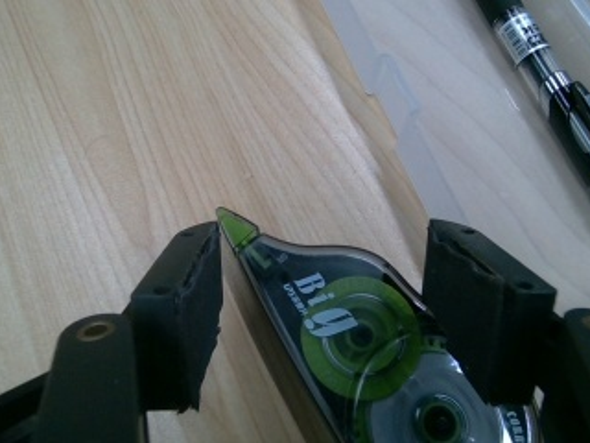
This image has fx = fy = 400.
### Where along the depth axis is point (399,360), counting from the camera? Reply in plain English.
That's 8.5 cm.

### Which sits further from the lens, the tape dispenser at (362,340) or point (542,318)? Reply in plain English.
The tape dispenser at (362,340).

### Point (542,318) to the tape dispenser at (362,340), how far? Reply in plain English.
Best guess: 3.5 cm.

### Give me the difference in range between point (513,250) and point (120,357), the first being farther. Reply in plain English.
Around 7.0 cm deeper.

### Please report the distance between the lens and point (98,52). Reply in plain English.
About 14.4 cm.

